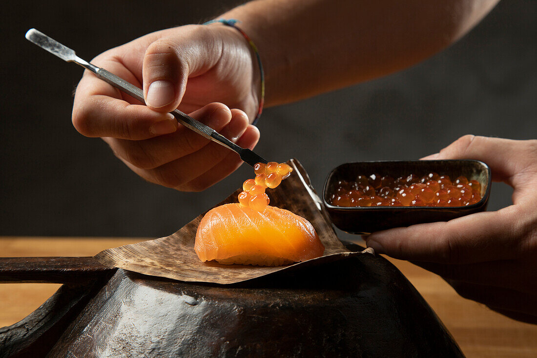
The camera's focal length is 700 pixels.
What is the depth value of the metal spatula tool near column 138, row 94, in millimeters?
Roughly 395 millimeters from the viewpoint.

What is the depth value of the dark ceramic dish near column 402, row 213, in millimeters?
Roughly 362 millimeters from the viewpoint.

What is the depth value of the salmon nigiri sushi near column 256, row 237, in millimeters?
Roughly 345 millimeters from the viewpoint.

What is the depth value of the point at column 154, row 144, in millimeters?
Roughly 438 millimeters from the viewpoint.

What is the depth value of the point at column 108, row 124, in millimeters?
Roughly 405 millimeters from the viewpoint.

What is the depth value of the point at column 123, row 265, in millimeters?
Roughly 333 millimeters from the viewpoint.

